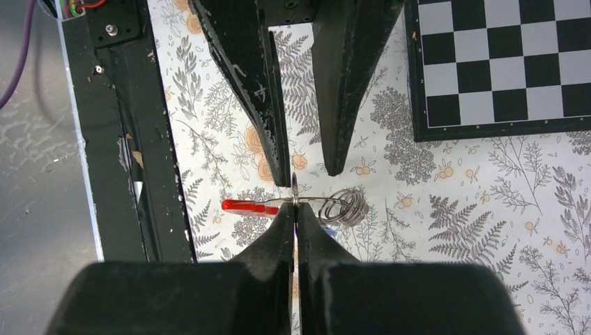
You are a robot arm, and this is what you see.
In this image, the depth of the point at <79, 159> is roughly 399 mm.
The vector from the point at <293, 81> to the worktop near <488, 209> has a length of 276 mm.
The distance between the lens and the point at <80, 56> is 403 mm.
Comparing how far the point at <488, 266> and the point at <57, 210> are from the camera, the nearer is the point at <488, 266>.
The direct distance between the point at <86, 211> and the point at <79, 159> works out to 70 mm.
